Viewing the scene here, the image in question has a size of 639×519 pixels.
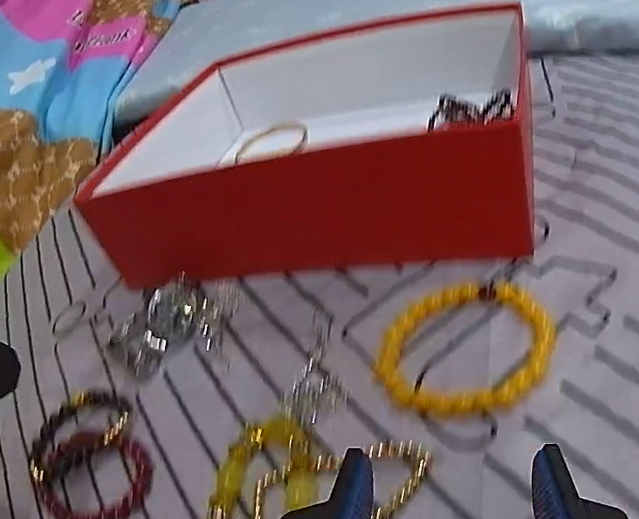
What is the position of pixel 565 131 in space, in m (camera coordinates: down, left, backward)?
(-0.078, -0.137, -0.283)

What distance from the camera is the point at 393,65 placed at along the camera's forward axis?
0.358 meters

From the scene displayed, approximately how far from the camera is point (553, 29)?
0.352 meters

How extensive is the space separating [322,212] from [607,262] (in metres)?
0.121

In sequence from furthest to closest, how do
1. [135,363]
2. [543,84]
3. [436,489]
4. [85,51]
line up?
1. [85,51]
2. [543,84]
3. [135,363]
4. [436,489]

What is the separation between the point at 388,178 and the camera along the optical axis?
0.208 metres

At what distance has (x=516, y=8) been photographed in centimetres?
30.3

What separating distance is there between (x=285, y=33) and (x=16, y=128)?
0.999 feet

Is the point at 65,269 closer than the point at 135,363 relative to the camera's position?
No

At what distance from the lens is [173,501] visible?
19.0 cm

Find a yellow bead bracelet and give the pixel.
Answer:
[467, 348]

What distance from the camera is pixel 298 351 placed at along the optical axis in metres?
0.224

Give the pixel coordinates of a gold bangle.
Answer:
[271,140]

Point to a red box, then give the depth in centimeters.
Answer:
(326, 217), 23.1 centimeters

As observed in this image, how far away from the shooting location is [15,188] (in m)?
0.518

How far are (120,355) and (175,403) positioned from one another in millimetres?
58

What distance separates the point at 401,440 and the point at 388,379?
2.5cm

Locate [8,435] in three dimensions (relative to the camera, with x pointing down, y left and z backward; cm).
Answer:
(8.8, 18.2, -25.8)

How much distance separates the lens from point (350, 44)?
0.357 m

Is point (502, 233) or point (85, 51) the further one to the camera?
point (85, 51)

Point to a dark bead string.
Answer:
(471,108)
